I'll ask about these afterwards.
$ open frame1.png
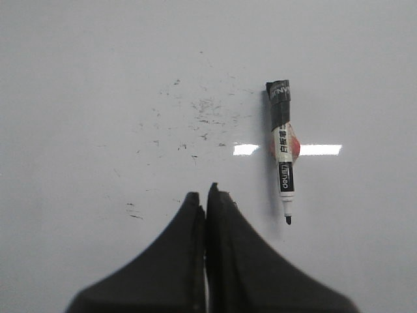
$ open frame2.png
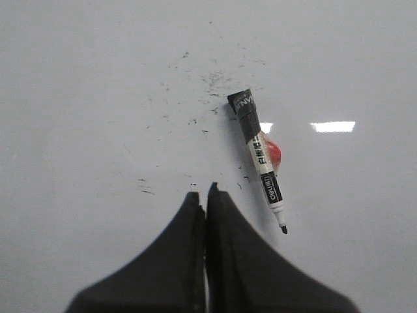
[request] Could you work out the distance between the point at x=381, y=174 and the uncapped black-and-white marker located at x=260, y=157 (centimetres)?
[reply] roughly 12.4 centimetres
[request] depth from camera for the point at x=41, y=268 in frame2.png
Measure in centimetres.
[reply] About 31.7 centimetres.
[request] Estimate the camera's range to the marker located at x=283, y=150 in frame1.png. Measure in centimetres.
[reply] 30.2 centimetres.
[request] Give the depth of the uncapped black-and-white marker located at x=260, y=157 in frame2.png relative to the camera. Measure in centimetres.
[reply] Its depth is about 29.1 centimetres.
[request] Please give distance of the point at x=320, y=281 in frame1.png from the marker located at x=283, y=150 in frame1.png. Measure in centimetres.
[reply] Estimated: 13.4 centimetres.
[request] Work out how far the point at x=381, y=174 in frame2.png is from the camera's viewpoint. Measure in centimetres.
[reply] That's 31.2 centimetres.
